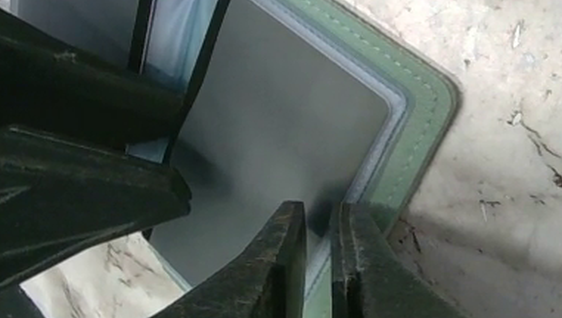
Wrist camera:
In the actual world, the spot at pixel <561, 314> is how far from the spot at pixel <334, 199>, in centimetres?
5.7

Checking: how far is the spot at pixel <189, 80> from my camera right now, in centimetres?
18.0

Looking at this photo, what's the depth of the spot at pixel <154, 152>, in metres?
0.190

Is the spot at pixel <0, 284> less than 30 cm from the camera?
yes

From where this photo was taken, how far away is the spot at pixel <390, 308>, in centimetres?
8.3

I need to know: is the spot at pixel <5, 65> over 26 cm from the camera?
no

